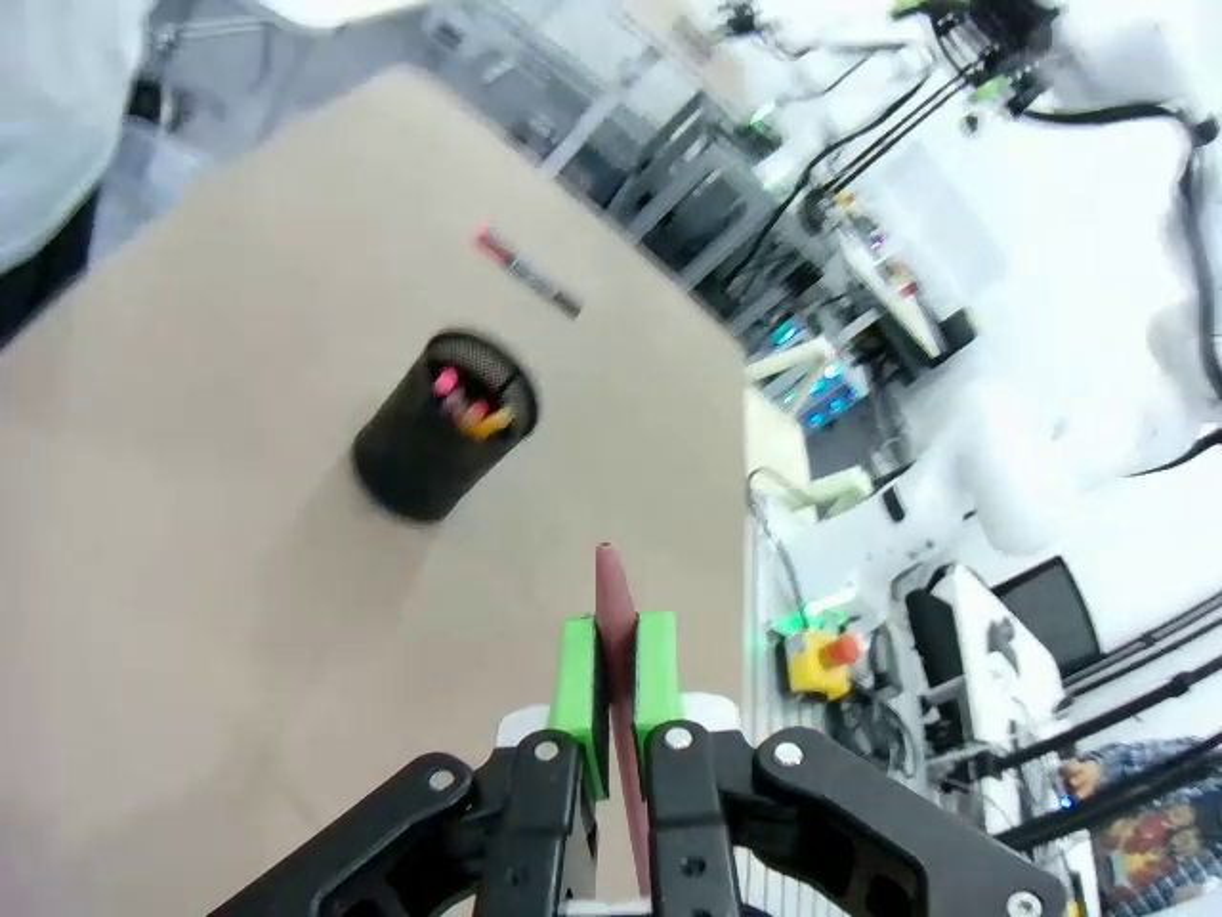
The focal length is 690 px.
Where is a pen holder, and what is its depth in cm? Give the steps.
Position in the image: (417, 463)
Opposite edges: (372, 494), (509, 357)
Span in the image = √((509 - 372)² + (494 - 357)²) = 194 px
True span ≈ 12.2 cm
Distance from the camera = focal length · true span / span in the image = 690 · 12.2 / 194 = 43.4 cm
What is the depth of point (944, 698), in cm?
141.3
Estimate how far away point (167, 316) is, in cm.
37.5
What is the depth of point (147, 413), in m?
0.339
